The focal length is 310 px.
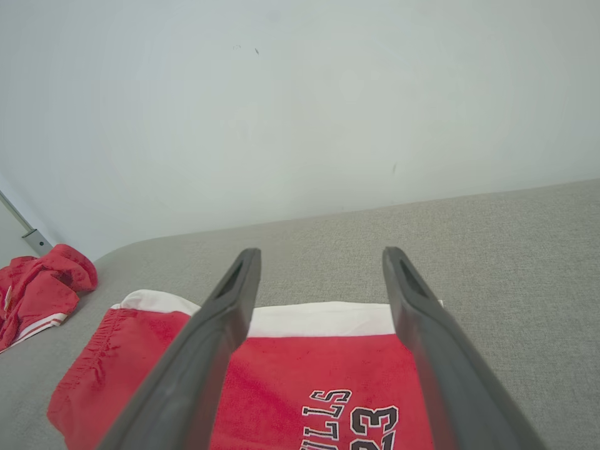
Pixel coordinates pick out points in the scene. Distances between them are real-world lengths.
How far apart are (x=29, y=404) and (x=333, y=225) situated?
0.38 m

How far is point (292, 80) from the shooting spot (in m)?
0.52

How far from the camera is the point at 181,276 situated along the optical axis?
0.42 metres

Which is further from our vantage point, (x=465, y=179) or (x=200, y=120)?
(x=200, y=120)

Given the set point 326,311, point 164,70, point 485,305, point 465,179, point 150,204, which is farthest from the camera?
point 150,204

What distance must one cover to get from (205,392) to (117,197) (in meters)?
0.89

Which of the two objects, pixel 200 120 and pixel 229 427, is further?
pixel 200 120

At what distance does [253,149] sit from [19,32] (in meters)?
0.56

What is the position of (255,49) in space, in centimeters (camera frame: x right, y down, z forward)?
(-7.3, -29.3, 51.2)

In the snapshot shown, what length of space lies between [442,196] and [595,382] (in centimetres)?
41.5

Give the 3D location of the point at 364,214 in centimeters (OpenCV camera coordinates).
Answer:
(9.2, -1.6, 43.1)

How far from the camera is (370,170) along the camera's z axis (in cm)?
55.7

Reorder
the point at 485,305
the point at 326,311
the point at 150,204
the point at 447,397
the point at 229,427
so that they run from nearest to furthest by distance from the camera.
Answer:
the point at 447,397 → the point at 229,427 → the point at 485,305 → the point at 326,311 → the point at 150,204

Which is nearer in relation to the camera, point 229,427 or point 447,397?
point 447,397

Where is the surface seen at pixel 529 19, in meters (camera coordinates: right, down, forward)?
(0.304, -0.275, 0.366)

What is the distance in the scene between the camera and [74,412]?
22.4 cm

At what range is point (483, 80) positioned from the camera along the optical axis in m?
0.42

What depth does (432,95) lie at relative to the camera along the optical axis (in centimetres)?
45.7

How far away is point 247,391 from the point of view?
8.58 inches

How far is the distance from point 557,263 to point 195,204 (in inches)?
27.24

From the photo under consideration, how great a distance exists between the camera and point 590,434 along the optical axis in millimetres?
141

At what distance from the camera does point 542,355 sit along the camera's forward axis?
18.1 centimetres

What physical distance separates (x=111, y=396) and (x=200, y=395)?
0.735 feet
